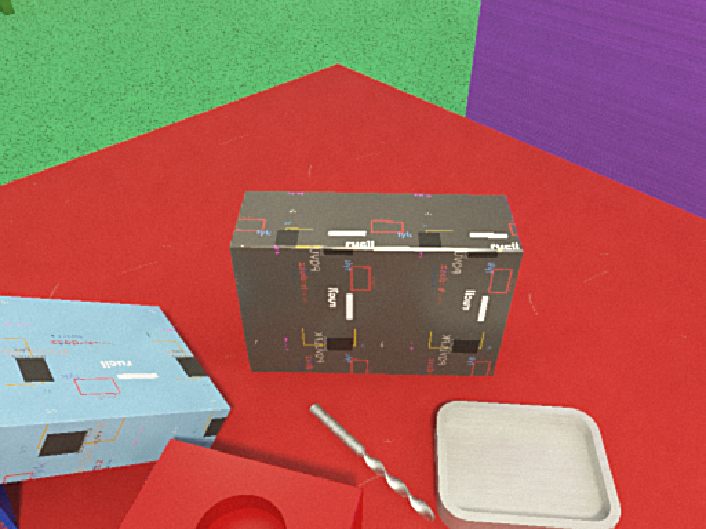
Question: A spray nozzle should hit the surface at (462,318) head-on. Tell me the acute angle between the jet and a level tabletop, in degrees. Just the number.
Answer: 0

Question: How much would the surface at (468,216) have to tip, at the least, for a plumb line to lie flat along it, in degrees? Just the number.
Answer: 90

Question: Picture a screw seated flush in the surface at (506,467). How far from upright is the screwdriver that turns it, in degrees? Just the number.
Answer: 0

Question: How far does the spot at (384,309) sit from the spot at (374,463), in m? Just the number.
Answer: 0.068

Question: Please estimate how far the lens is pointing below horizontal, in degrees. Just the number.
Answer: 41

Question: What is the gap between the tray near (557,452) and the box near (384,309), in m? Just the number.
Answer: 0.024

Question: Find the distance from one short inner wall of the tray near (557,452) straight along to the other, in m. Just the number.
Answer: 0.065

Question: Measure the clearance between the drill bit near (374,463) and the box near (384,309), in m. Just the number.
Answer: 0.021

